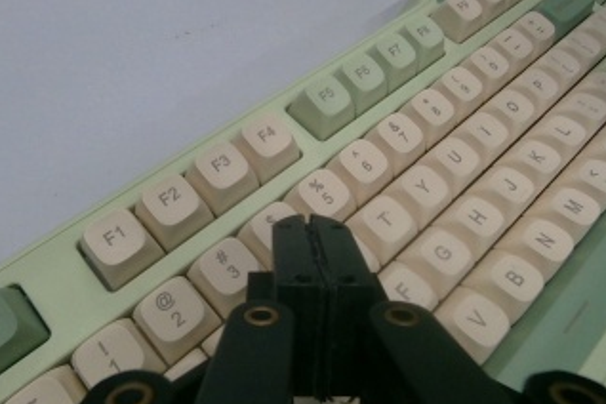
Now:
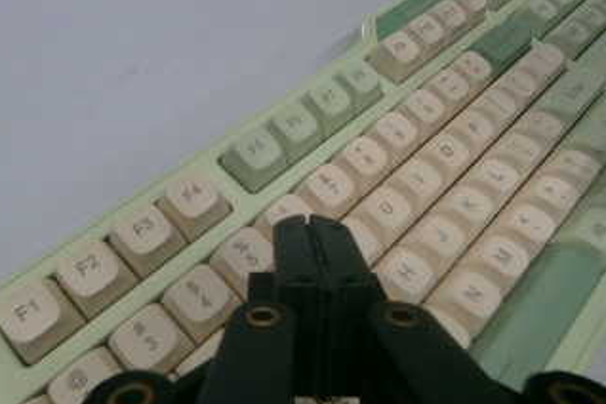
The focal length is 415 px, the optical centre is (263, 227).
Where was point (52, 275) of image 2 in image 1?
[134, 205]
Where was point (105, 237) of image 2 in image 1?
[183, 172]
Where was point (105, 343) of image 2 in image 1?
[185, 274]
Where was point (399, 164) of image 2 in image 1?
[464, 118]
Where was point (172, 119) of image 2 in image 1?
[228, 77]
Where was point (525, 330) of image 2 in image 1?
[598, 276]
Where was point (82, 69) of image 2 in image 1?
[137, 29]
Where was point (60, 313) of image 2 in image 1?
[144, 240]
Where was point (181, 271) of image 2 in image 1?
[256, 209]
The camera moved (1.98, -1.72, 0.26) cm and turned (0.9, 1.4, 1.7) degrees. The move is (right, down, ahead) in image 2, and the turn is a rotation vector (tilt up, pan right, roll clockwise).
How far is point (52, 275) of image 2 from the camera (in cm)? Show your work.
Same point in image 1: (134, 205)
Lens distortion: small
Without the rotation = (134, 205) rotated by (-0.9, -1.4, -1.7) degrees = (122, 215)
Disparity in x = 122 - 52 = 70 px
Pixels from centre = 122 - 263 = -141 px
Depth = (focal length × move right - pixels from centre × move ahead) / disparity = (415 × 1.98 - (-141) × 0.26) / 70 = (821.7 - (-36.66)) / 70 = 858.36 / 70 = 12.3 cm
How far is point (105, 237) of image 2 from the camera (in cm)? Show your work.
Same point in image 1: (183, 172)
Lens distortion: small
Without the rotation = (183, 172) rotated by (-0.9, -1.4, -1.7) degrees = (171, 181)
Disparity in x = 171 - 105 = 66 px
Pixels from centre = 171 - 263 = -92 px
Depth = (focal length × move right - pixels from centre × move ahead) / disparity = (415 × 1.98 - (-92) × 0.26) / 66 = (821.7 - (-23.92)) / 66 = 845.62 / 66 = 12.8 cm
